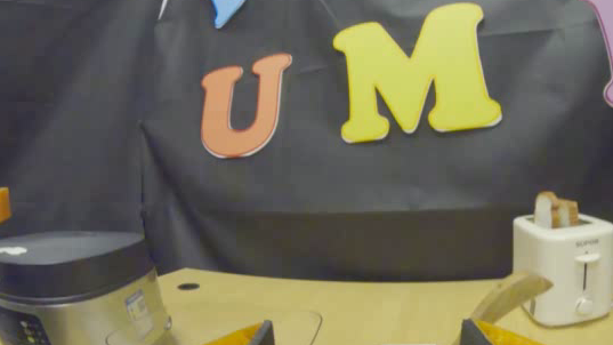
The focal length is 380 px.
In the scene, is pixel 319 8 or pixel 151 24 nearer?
pixel 319 8

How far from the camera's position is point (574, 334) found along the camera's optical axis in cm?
36.7

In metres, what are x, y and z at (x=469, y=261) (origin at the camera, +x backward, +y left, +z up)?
(-0.681, -0.324, -0.200)

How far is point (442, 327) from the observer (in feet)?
1.64

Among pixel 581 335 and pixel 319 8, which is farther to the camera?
pixel 319 8

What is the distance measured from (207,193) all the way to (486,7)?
912mm

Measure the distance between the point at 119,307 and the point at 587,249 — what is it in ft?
1.96

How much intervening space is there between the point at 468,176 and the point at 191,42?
107.1 cm

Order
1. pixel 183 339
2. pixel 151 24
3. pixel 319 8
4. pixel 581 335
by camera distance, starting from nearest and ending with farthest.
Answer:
pixel 581 335 → pixel 183 339 → pixel 319 8 → pixel 151 24

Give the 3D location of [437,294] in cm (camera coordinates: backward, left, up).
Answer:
(-65.5, -24.8, -26.5)

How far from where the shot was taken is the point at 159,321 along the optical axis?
1.381 ft

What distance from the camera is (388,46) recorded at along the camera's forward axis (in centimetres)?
78.4

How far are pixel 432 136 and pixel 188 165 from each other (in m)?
0.75

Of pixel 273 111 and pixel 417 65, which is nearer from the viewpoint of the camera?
pixel 417 65

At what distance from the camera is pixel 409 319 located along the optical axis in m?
0.56

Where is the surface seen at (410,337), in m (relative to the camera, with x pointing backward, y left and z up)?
(-0.484, -0.146, -0.273)

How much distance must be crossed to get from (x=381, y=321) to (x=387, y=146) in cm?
40.1

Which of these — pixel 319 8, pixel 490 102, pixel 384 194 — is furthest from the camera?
pixel 319 8

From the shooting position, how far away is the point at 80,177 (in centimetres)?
113.6

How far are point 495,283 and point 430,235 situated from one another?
17.7cm

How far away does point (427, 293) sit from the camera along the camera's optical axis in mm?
670

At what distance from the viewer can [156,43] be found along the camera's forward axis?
53.72 inches

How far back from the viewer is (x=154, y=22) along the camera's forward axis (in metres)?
1.37
